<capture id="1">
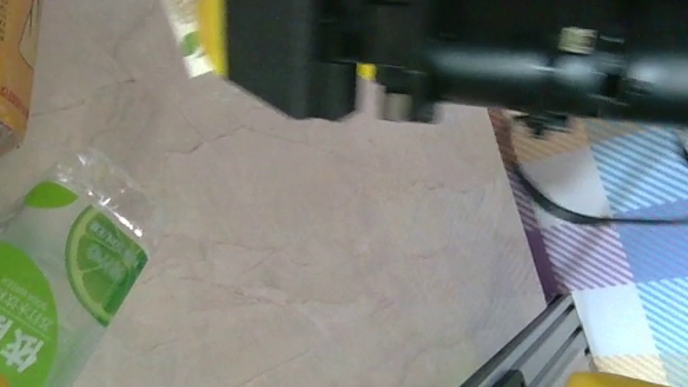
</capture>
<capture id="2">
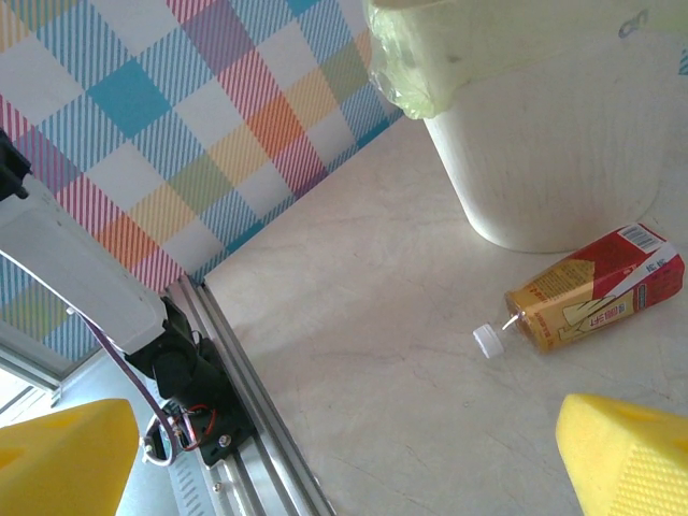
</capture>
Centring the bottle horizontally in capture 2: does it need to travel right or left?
left
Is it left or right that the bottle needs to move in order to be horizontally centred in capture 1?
right
